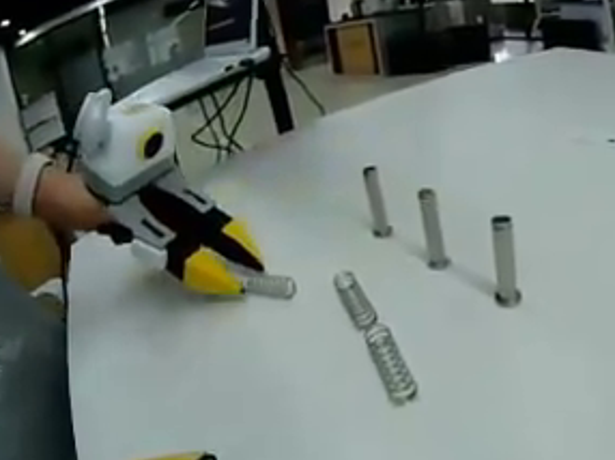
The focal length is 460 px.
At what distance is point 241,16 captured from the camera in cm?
65.5

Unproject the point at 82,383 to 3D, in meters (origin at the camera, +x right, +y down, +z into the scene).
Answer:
(-0.194, 0.113, 0.328)

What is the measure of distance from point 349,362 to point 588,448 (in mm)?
142

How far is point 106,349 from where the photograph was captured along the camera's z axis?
0.359 meters

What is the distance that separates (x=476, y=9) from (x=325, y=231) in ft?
17.293

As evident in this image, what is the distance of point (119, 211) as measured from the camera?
1.156ft

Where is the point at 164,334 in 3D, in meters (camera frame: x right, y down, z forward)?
(-0.119, 0.078, 0.348)

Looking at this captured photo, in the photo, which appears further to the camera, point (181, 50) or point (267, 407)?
point (181, 50)

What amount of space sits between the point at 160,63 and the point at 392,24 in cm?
305.8

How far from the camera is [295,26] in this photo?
5804 mm

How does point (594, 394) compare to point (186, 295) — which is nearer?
point (594, 394)

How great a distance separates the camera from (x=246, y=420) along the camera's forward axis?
0.245 meters

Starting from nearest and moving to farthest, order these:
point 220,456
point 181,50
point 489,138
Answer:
point 220,456, point 489,138, point 181,50

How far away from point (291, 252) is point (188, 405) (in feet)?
0.547

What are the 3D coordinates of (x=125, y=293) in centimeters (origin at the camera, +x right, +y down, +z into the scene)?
(-18.7, 5.7, 43.3)

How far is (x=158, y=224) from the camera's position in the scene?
35.8cm

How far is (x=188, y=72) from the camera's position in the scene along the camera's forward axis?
2.590ft

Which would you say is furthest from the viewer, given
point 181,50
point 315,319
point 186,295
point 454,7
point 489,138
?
point 181,50

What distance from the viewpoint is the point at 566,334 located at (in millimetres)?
218

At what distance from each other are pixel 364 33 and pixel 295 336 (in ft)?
16.439

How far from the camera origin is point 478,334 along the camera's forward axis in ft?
0.798

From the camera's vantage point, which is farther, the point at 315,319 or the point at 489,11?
the point at 489,11

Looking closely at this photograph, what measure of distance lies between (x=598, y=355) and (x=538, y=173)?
0.248 m
